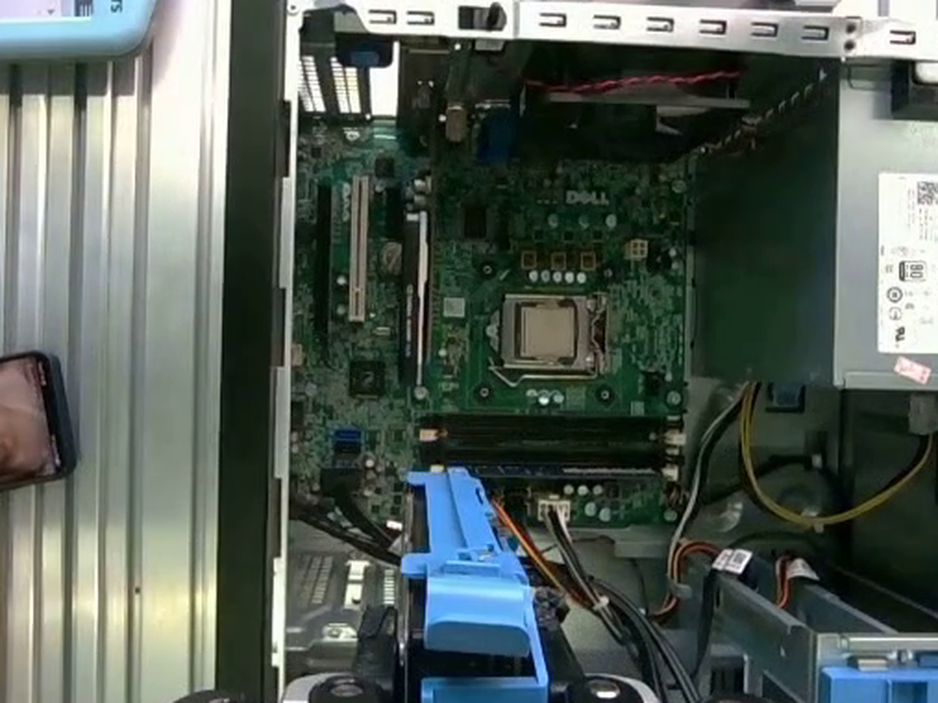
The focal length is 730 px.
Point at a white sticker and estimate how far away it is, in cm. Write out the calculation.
Location: (924, 211)
Opposite edges: (924, 353), (927, 175)
Span in the image = √((927 - 924)² + (353 - 175)²) = 178 px
Actual span ≈ 7.7 cm
Depth = focal length × actual span / span in the image = 730 × 7.7 / 178 = 31.6 cm
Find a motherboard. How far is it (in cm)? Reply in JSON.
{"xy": [493, 313], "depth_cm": 44.7}
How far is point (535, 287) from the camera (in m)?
0.447
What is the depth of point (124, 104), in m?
0.455
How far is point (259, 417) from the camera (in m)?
0.287
